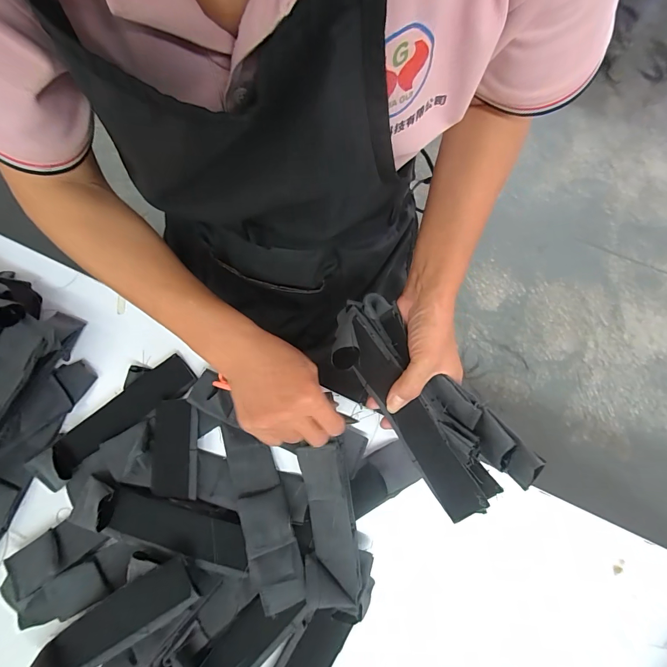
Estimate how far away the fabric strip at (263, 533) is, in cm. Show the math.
Edge pixels: (237, 428), (274, 616)
Real span ~ 19.3 cm
Apparent span = sqrt((274 - 237)**2 + (616 - 428)**2) = 192 px
Focal length ~ 360 px
Depth = focal length * real span / apparent span = 360 * 19.3 / 192 = 36.2 cm
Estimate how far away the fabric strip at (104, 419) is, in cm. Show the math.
Edge pixels: (39, 480), (188, 365)
Real span ~ 20.6 cm
Apparent span = sqrt((188 - 39)**2 + (480 - 365)**2) = 188 px
Depth = focal length * real span / apparent span = 360 * 20.6 / 188 = 39.4 cm
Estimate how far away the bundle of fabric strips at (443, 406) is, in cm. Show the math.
Edge pixels: (349, 302), (527, 489)
Real span ~ 22.1 cm
Apparent span = sqrt((527 - 349)**2 + (489 - 302)**2) = 258 px
Depth = focal length * real span / apparent span = 360 * 22.1 / 258 = 30.8 cm
